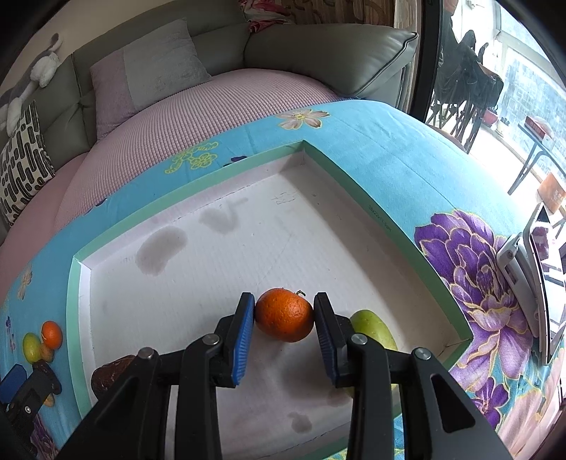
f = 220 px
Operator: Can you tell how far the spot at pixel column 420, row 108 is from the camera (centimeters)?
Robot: Depth: 65.8 centimeters.
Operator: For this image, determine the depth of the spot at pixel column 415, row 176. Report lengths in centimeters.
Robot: The spot at pixel column 415, row 176 sits about 19.8 centimeters away.
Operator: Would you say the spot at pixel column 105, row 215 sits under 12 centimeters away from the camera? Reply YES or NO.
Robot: NO.
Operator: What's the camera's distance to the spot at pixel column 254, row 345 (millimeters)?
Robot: Somewhere near 133 millimeters.
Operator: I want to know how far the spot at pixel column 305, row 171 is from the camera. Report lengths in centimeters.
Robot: 21.8 centimeters, roughly.
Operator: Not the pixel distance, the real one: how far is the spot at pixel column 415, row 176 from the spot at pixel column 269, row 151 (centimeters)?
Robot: Roughly 16.0 centimeters in a straight line.
